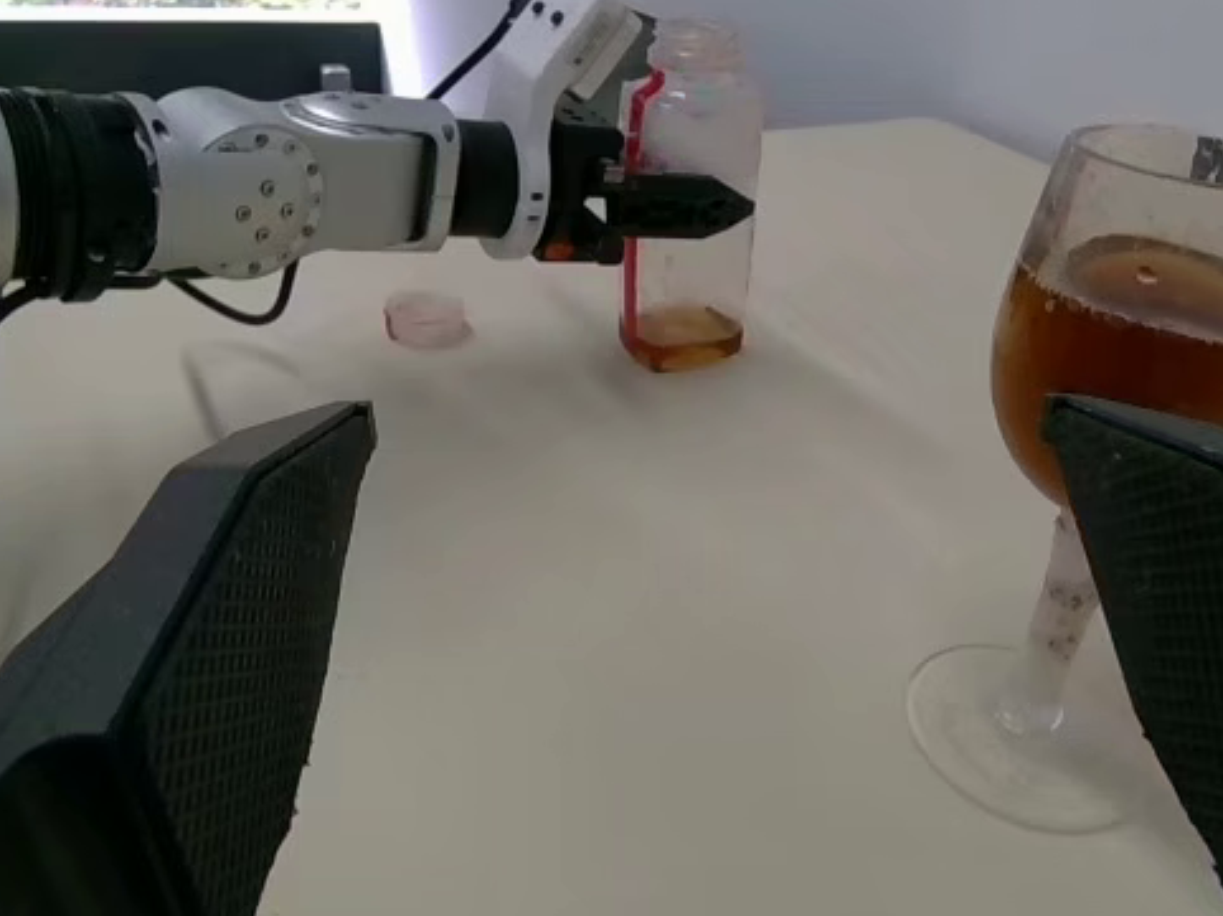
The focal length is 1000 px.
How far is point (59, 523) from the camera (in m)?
0.368
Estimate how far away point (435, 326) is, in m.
0.526
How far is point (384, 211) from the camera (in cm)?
40.8
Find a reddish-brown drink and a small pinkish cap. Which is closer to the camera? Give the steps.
Reddish-brown drink: pixel (1163, 346), depth ≈ 22.0 cm
Small pinkish cap: pixel (425, 320), depth ≈ 53.1 cm
Depths: 22.0 < 53.1
Closer: reddish-brown drink
